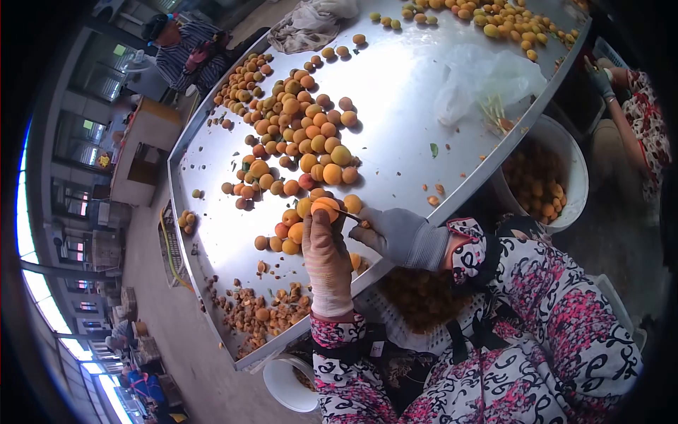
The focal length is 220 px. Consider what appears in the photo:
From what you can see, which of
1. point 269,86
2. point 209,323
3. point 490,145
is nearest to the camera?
point 490,145

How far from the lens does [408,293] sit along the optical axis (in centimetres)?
66.6

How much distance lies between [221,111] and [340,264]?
886 millimetres

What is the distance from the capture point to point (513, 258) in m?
0.205

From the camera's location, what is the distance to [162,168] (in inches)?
79.17

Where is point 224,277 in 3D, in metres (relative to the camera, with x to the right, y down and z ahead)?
(-0.392, 0.190, 0.585)

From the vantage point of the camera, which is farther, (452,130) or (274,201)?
(274,201)

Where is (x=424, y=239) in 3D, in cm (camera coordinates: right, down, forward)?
(9.0, 2.7, 24.6)

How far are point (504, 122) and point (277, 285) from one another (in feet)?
2.123

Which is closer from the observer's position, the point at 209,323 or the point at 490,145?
the point at 490,145

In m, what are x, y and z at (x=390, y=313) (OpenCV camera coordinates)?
(0.133, 0.306, 0.636)

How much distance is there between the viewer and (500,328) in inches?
11.67

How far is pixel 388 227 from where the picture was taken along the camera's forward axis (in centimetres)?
25.9

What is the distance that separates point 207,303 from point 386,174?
69.4 centimetres

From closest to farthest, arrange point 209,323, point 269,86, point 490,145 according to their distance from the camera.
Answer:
point 490,145
point 209,323
point 269,86

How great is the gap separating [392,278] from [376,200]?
0.372m

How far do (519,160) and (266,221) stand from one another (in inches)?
29.14

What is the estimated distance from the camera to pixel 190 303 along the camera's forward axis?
130.5cm

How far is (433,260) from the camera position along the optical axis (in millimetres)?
243

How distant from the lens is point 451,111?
385 mm

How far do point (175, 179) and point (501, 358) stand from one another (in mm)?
1291

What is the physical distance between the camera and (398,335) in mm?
573

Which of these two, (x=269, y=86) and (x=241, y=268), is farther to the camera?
(x=269, y=86)
